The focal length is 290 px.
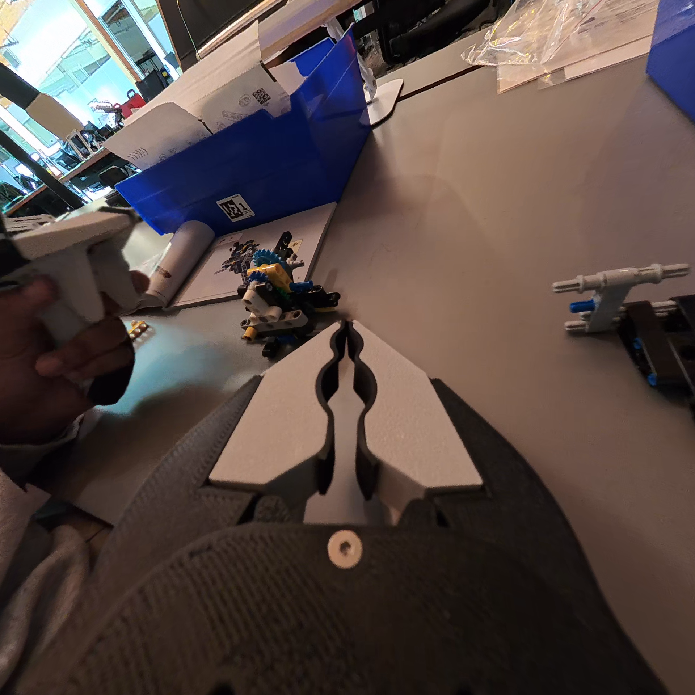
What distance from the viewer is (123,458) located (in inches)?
8.78

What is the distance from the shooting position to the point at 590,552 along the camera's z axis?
100mm

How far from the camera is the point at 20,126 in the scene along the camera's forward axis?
145.79 inches

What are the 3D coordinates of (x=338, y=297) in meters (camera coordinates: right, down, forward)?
(-0.006, -0.036, 0.211)

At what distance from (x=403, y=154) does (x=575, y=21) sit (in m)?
0.203

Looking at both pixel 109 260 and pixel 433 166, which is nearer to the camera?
pixel 109 260

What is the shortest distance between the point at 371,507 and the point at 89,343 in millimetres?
232

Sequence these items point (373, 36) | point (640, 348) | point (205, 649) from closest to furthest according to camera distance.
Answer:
point (205, 649) → point (640, 348) → point (373, 36)

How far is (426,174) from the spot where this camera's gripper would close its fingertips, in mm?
219

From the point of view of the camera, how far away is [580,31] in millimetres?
322

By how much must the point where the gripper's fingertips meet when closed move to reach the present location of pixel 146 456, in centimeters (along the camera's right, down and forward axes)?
(-14.8, 9.5, 6.2)

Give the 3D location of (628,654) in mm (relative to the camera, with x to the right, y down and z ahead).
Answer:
(41, 45, 42)

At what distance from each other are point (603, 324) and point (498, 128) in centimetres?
25.2

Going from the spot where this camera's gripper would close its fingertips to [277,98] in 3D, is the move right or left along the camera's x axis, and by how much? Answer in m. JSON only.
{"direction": "left", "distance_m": 0.060}

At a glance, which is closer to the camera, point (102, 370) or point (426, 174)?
point (102, 370)

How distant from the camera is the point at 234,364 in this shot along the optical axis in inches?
9.25

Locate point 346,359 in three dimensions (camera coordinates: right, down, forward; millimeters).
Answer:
(-1, 8, 192)

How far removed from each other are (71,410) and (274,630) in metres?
0.293

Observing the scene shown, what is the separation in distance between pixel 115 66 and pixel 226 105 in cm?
677.0

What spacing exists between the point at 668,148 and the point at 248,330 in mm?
295

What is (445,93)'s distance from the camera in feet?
1.261

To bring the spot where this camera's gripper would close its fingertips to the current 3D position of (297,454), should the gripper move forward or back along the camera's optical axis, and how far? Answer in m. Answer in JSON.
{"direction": "back", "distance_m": 0.083}

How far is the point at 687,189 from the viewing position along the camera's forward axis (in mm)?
163

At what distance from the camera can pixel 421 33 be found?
1638 millimetres

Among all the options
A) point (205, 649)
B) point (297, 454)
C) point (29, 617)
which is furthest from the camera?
point (29, 617)

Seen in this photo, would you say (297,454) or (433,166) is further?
(433,166)

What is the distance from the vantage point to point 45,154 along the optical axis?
3.730m
